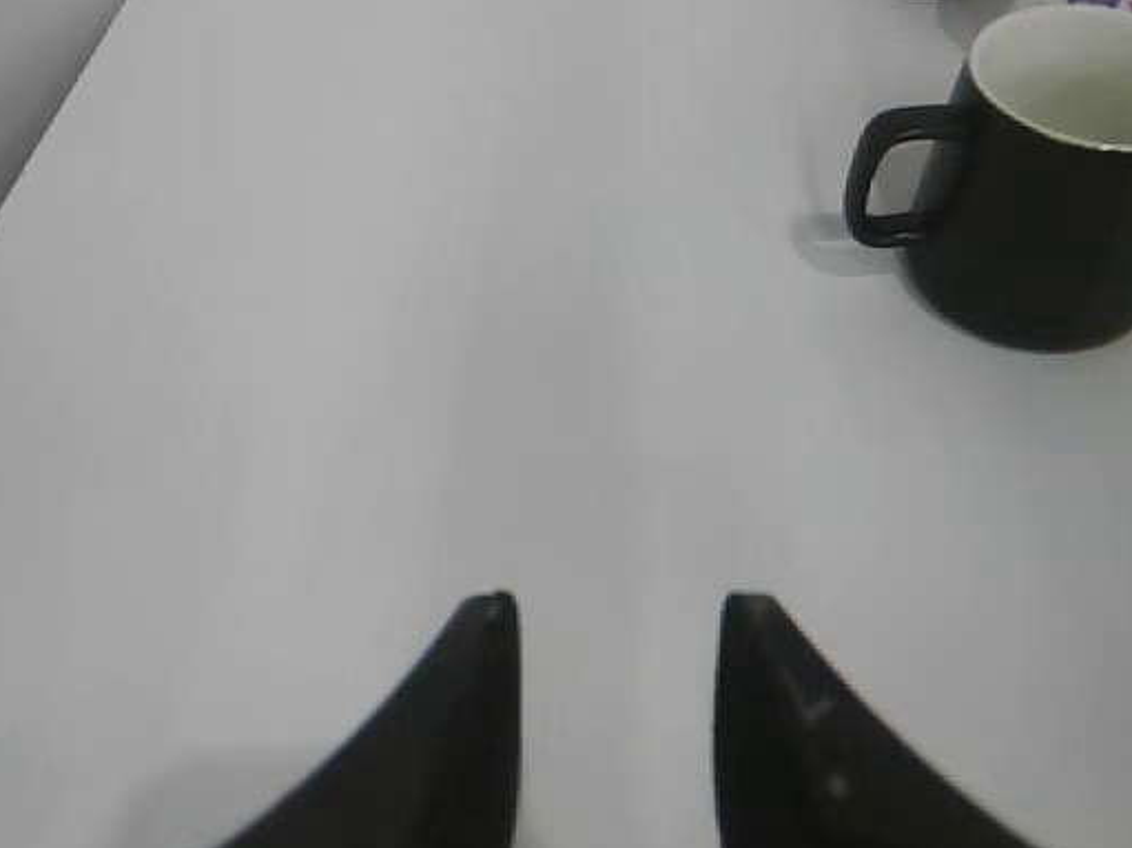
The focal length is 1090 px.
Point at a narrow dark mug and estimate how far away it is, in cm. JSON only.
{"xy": [1011, 246], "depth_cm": 35.7}
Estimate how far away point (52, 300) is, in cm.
40.6
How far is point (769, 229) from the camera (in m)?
0.425
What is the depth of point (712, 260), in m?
0.413
